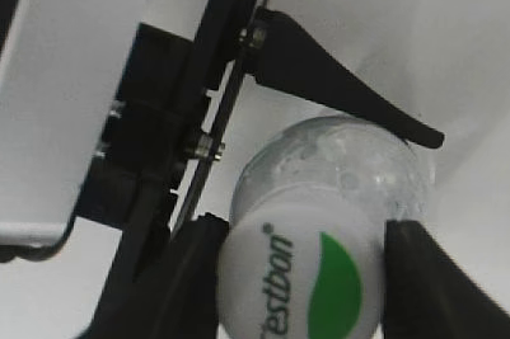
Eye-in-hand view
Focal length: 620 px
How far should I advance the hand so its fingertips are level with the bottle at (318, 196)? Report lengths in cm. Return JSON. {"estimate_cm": 0.9}
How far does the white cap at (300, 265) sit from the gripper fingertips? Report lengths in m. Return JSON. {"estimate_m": 0.001}
